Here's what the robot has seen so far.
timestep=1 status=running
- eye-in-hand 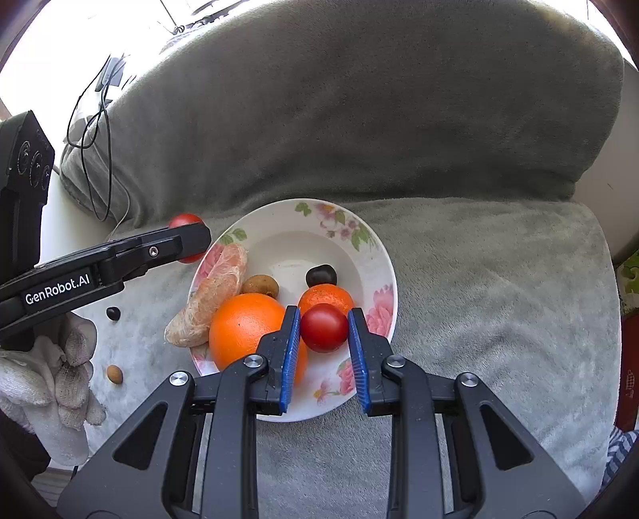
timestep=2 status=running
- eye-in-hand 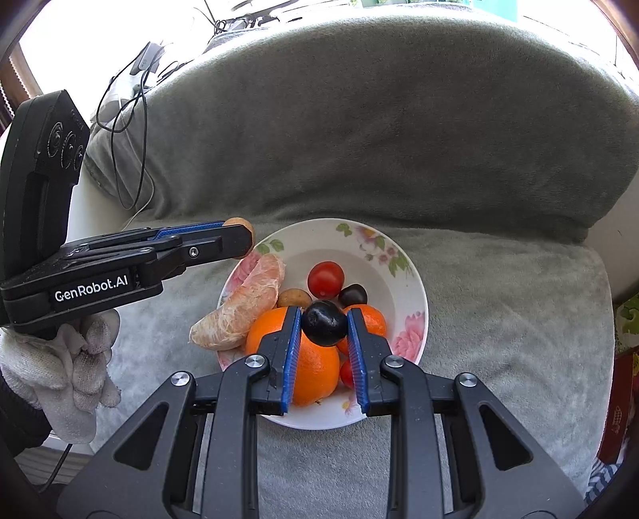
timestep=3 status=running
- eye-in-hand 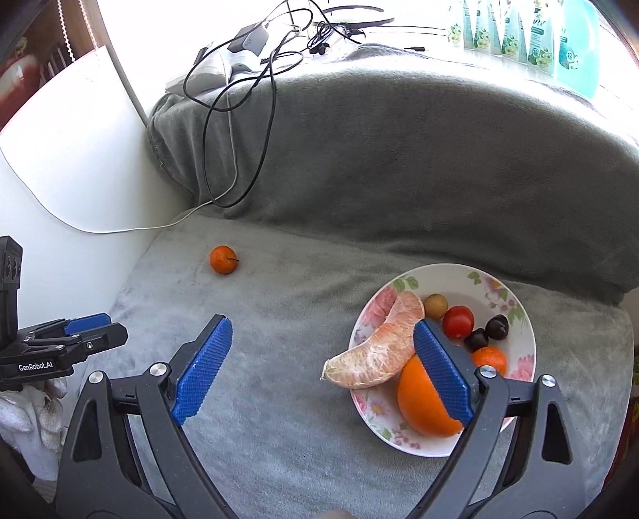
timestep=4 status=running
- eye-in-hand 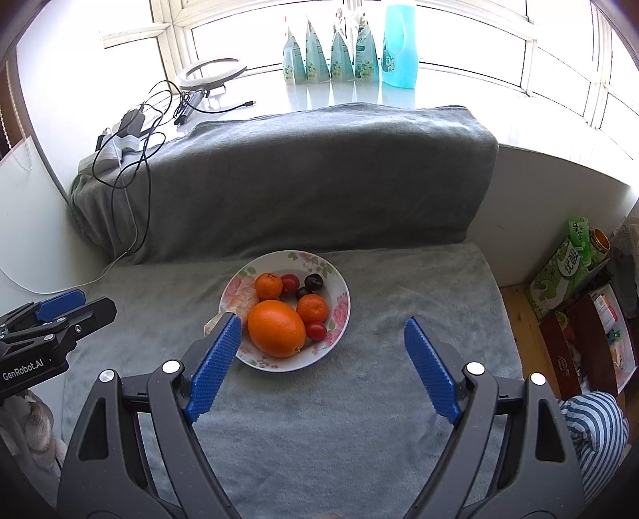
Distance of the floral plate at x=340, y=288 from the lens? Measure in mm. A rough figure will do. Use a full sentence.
In this image, the depth of the floral plate at x=340, y=288 is roughly 322mm.
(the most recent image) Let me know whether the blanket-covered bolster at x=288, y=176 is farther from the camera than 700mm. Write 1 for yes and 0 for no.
0
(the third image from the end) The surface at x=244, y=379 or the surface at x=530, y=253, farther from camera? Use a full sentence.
Seen from the camera, of the surface at x=244, y=379 and the surface at x=530, y=253 the further one is the surface at x=530, y=253.
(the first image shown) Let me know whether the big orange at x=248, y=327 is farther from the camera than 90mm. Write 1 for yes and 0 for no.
1
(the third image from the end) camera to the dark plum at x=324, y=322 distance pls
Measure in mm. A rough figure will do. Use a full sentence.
The distance between the lens and the dark plum at x=324, y=322 is 112mm.
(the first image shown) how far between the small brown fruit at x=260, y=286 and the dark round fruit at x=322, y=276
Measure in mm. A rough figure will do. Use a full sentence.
The direct distance between the small brown fruit at x=260, y=286 and the dark round fruit at x=322, y=276 works out to 48mm.
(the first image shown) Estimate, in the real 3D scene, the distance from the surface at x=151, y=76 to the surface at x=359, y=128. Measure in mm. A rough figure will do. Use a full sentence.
The surface at x=151, y=76 and the surface at x=359, y=128 sit about 198mm from each other.
